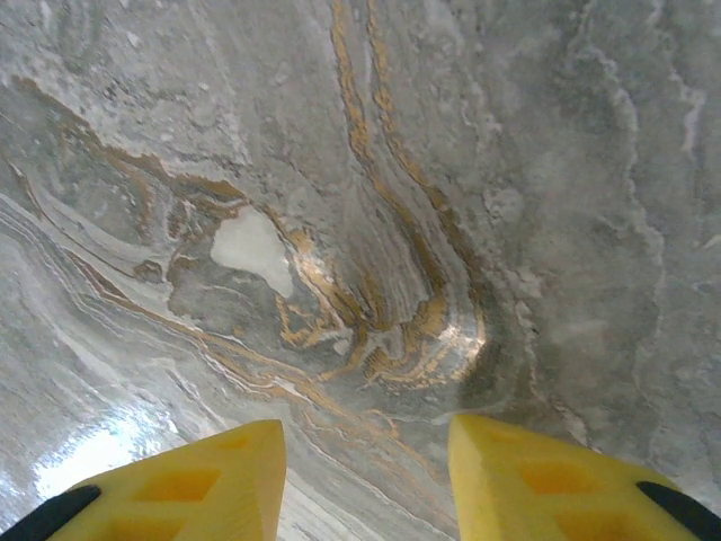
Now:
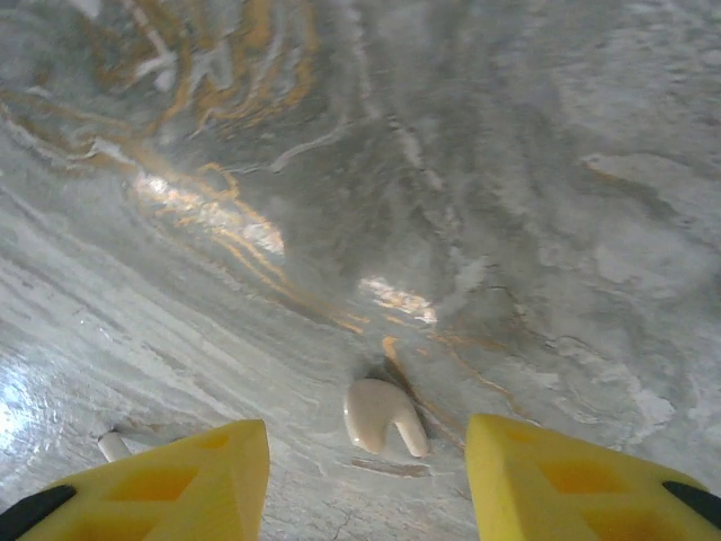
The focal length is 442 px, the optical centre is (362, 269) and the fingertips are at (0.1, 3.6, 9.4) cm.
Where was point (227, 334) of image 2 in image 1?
[372, 534]
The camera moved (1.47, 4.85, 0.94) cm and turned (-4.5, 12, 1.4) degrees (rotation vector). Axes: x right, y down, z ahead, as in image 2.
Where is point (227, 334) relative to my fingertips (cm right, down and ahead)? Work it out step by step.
Match in image 1: (372, 534)
Lens distortion: small
Corrected for the turn = (372, 534) rotated by (4.5, -12, -1.4) degrees = (286, 493)
Parallax in y = 493 - 334 = 159 px
Pixels from centre = 493 - 269 = 224 px
Depth = (focal length · move down - pixels from centre · move ahead) / parallax = (442 · 4.85 - 224 · 0.94) / 159 = (2143.7 - 210.56) / 159 = 1933.14 / 159 = 12.2 cm
Right of the camera = (x - centre x) · depth / focal length = (227 - 362) · 12.2 / 442 = -3.7 cm
Down from the camera = (y - centre y) · depth / focal length = (334 - 269) · 12.2 / 442 = 1.8 cm
From the fingertips = (right, down, depth) - fingertips = (-3.7, 1.8, 12.2) - (0.1, 3.6, 9.4) = (-3.8, -1.8, 2.8) cm
Between the fingers? no
